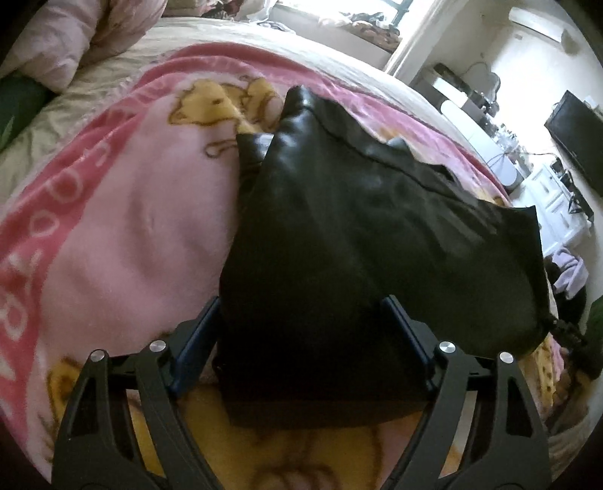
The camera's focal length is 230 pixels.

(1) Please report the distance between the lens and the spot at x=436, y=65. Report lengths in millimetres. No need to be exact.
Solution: 1811 mm.
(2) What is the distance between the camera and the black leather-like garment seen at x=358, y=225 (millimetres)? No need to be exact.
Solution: 132 mm.
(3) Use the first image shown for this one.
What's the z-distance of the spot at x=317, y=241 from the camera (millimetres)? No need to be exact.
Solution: 107 mm.
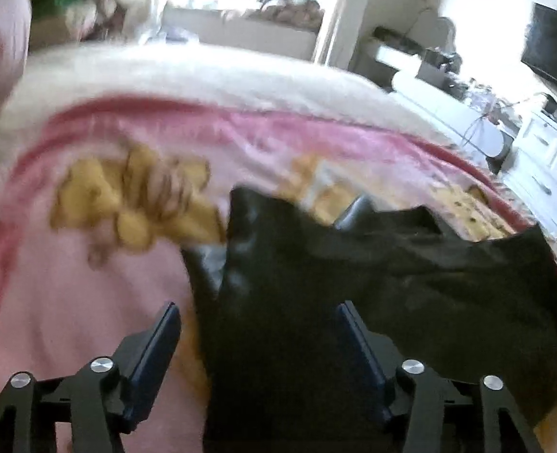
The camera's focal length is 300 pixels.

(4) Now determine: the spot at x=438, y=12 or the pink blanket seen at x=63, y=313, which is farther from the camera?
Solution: The spot at x=438, y=12.
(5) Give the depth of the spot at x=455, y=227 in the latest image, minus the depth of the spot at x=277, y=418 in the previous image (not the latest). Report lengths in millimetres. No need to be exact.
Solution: 325 mm.
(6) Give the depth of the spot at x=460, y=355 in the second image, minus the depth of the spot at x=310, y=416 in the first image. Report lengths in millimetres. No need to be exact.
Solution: 101 mm.
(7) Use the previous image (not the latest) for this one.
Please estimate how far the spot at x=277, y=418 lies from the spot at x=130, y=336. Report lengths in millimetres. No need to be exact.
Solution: 85 mm.
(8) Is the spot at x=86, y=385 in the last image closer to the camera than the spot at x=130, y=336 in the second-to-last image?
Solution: Yes.
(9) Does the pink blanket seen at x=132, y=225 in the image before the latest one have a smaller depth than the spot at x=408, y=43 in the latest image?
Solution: Yes.
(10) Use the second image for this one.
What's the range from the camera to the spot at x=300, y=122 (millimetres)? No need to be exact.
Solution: 579 mm.
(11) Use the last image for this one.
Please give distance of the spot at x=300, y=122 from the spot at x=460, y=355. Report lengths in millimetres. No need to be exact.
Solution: 510 mm.
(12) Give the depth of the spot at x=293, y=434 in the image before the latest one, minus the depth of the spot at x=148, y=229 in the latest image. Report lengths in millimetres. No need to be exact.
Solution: -177 mm.
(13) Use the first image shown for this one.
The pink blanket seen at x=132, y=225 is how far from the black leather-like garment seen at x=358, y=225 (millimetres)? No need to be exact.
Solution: 144 mm.
